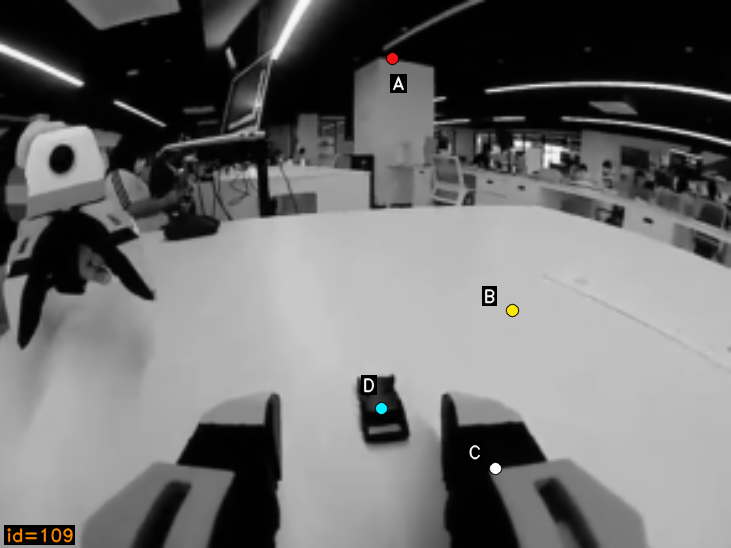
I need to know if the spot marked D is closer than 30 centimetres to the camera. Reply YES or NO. YES
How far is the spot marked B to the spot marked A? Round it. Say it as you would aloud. five hundred forty-four centimetres
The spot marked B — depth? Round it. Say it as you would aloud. twenty-four centimetres
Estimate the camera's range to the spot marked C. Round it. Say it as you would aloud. six centimetres
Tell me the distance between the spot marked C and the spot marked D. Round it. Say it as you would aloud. eight centimetres
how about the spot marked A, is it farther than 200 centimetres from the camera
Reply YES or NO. YES
